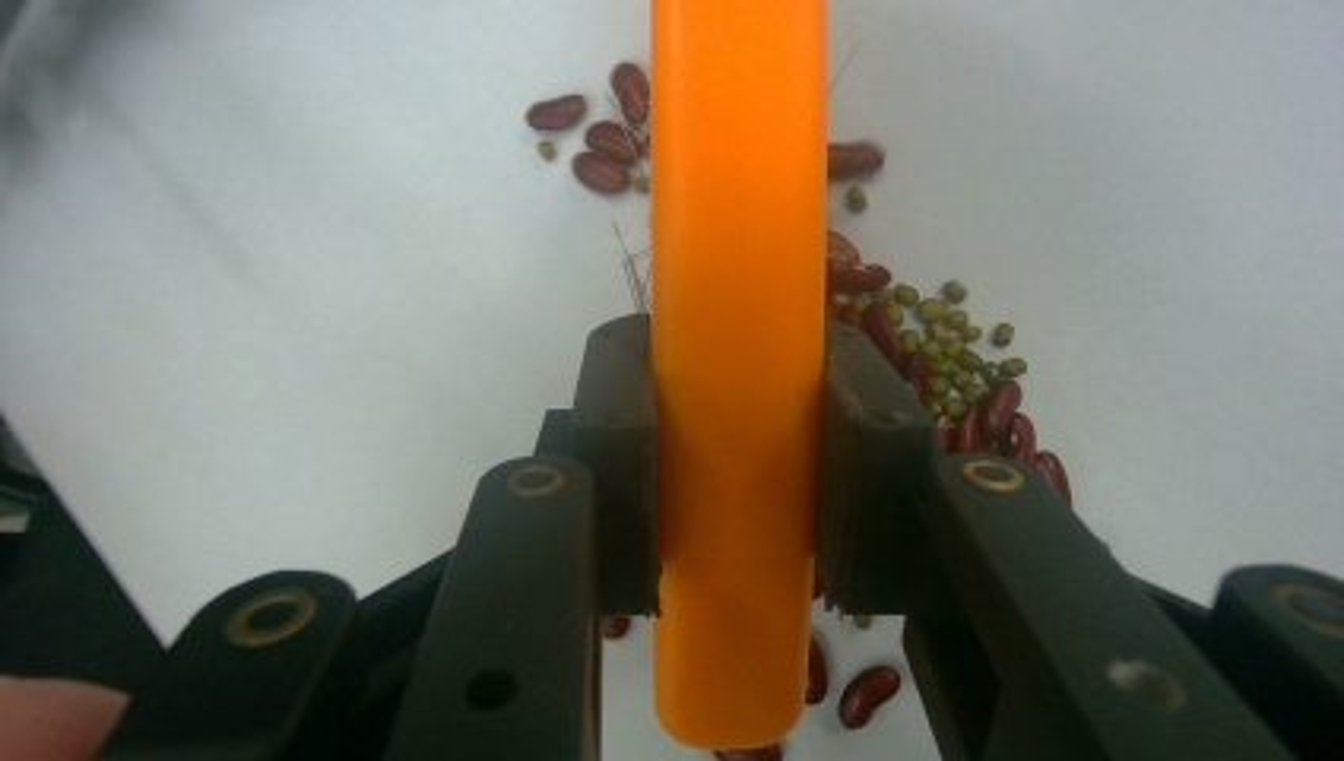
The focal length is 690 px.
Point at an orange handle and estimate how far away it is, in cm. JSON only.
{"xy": [740, 49], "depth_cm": 7.1}
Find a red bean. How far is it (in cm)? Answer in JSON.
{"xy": [876, 686], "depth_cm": 15.1}
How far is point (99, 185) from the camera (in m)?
0.229
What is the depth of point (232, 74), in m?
0.211
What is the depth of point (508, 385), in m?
0.181
